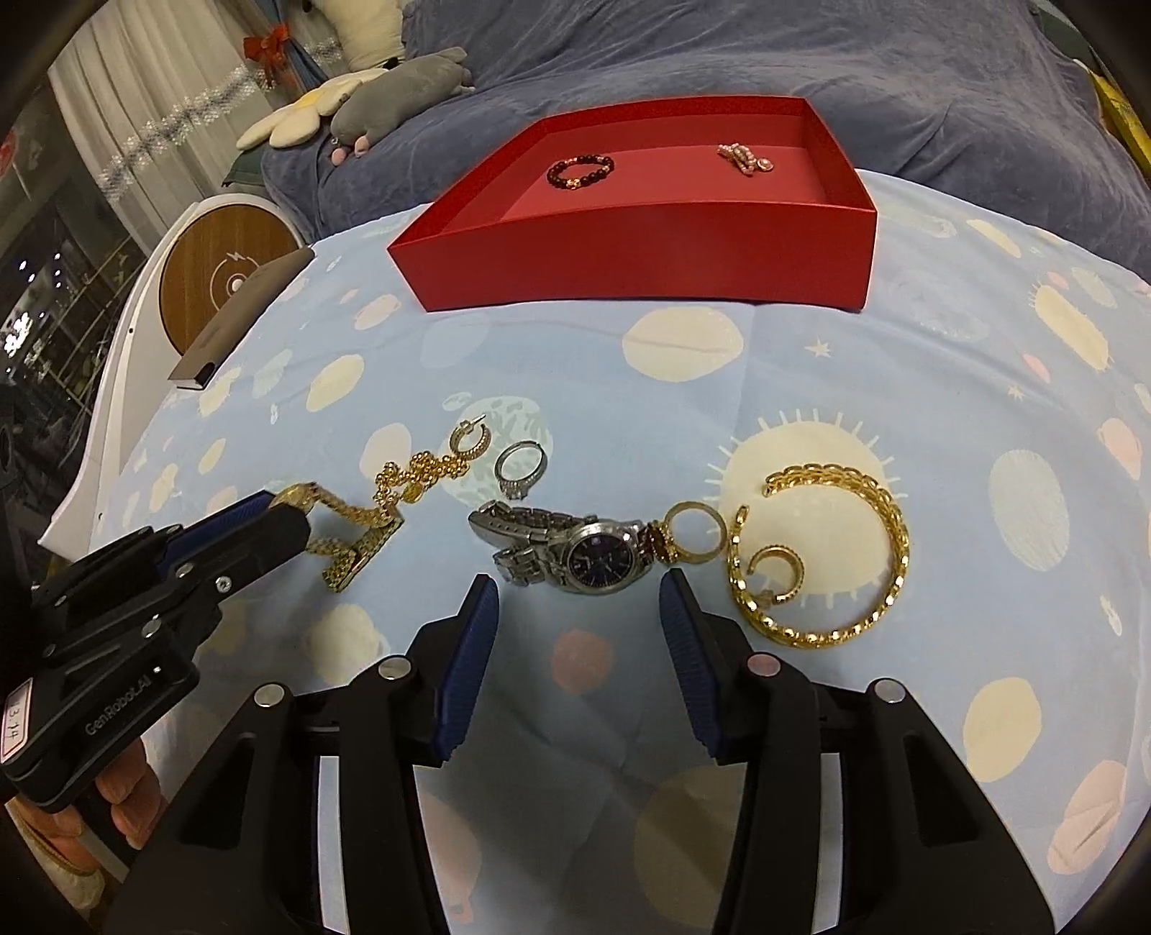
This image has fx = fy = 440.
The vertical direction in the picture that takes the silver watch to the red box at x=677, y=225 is up.
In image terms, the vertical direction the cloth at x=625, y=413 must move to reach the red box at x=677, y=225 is up.
